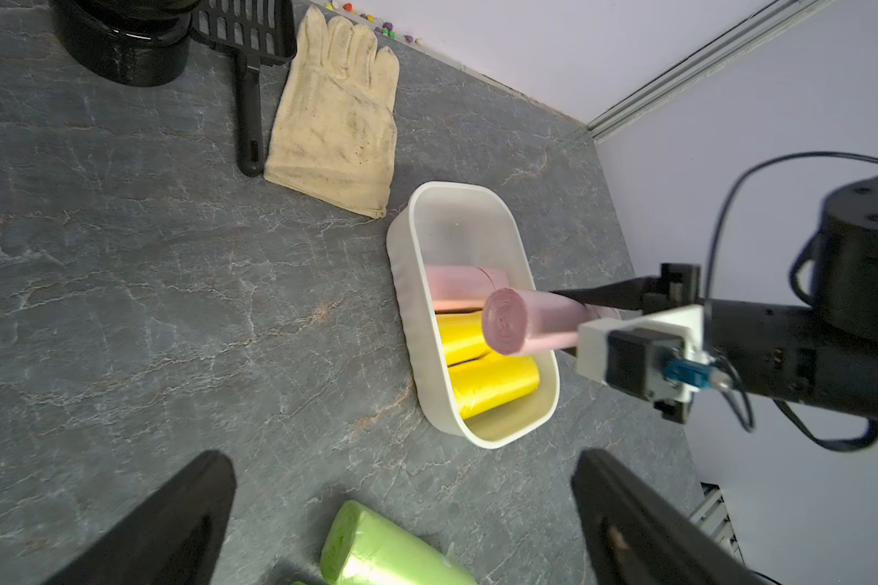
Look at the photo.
For a time-of-flight sensor at the lens, would the green roll at x=372, y=557 or the pink trash-bag roll at x=463, y=287 return its echo earlier? Answer the green roll at x=372, y=557 or the pink trash-bag roll at x=463, y=287. the green roll
To stretch a string straight from the camera to one object, which needs the longer string, the pink trash-bag roll at x=463, y=287 or the green roll at x=372, y=557? the pink trash-bag roll
Reading the picture as a north-up map, is the green roll at x=372, y=557 further south than the pink trash-bag roll at x=463, y=287? yes
